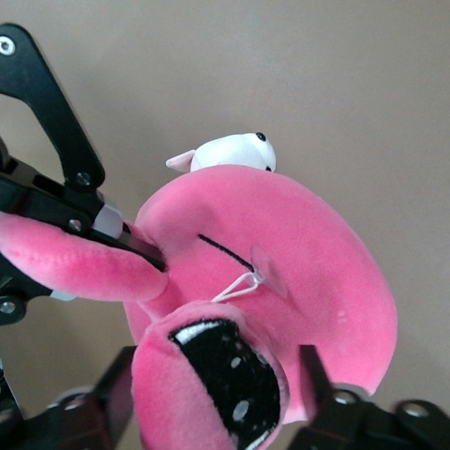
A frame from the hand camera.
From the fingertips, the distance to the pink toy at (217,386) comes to 3.3 centimeters.
